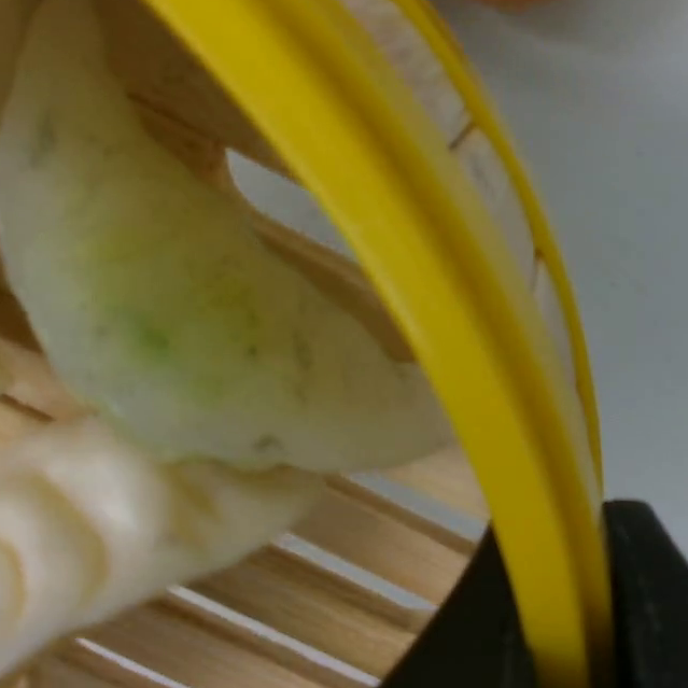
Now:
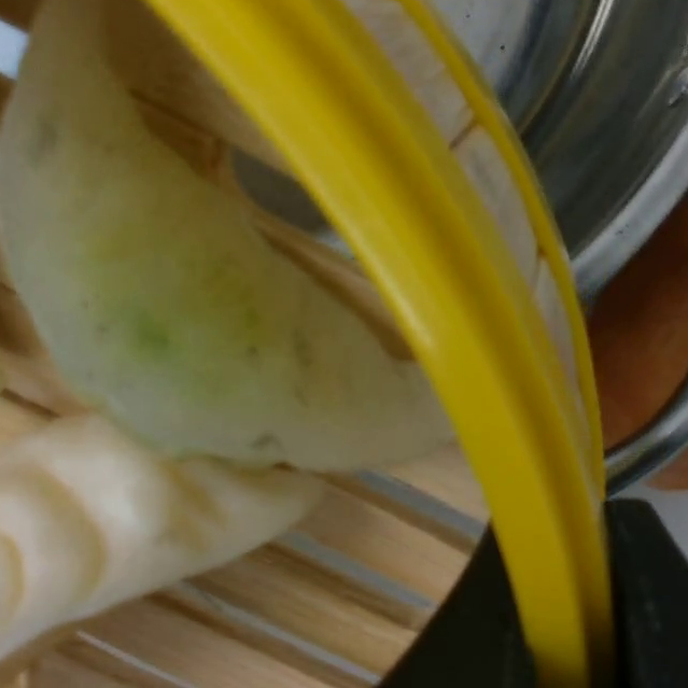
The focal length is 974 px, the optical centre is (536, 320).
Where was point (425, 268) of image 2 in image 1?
moved
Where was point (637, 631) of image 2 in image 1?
on the gripper
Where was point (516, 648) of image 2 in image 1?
on the gripper
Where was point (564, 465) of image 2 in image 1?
on the gripper
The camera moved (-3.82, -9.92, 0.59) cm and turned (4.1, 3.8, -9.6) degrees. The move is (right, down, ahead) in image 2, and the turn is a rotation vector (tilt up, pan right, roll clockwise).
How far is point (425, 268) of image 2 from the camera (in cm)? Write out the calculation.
In image 1: it moved, so can't triangulate
Depth ≈ 6.4 cm
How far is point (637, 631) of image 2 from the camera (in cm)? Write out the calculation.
In image 1: it moves with the camera, so can't triangulate
Depth ≈ 8.5 cm
